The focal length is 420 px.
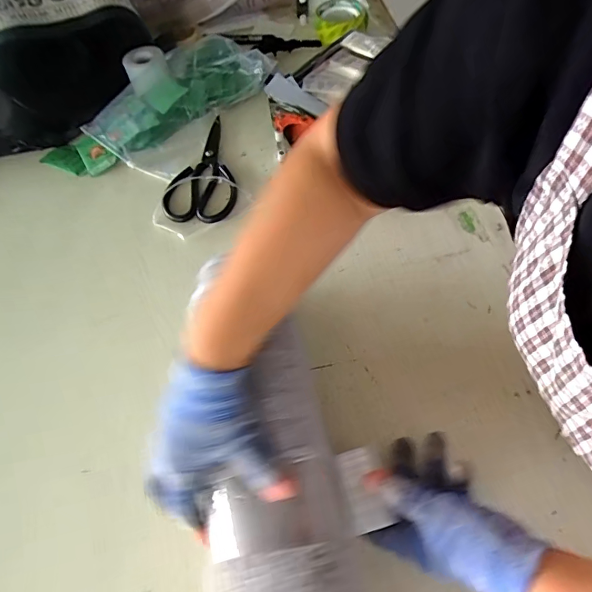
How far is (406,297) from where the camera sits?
1.645 ft

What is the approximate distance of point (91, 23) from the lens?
54.7cm

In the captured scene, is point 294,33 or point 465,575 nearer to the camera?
point 465,575

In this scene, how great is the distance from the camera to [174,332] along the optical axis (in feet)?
1.51

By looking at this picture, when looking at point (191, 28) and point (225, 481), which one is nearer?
point (225, 481)

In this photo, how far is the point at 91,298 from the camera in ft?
1.74

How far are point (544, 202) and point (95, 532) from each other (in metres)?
0.46

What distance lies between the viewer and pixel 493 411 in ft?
1.40

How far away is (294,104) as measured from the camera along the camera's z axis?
601 millimetres

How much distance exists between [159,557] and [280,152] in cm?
50.6

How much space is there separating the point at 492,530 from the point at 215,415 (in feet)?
0.71

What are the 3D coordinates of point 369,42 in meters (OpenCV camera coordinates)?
(0.113, -0.389, 0.643)

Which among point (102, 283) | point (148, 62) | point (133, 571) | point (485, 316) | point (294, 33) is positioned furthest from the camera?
point (294, 33)

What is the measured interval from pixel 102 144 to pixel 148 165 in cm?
8.2

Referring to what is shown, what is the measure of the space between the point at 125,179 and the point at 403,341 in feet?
1.47

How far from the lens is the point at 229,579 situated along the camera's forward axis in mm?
293

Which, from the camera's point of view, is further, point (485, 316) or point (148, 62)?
point (148, 62)

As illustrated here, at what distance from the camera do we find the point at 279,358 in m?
0.37

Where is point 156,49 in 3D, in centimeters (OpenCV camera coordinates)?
(-21.8, -38.5, 65.6)

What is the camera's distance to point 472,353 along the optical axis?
458 mm

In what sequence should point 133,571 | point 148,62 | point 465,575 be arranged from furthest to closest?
point 148,62 → point 133,571 → point 465,575

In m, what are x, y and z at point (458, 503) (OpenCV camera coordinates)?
(0.124, 0.158, 0.319)

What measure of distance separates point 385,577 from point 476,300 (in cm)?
30.2
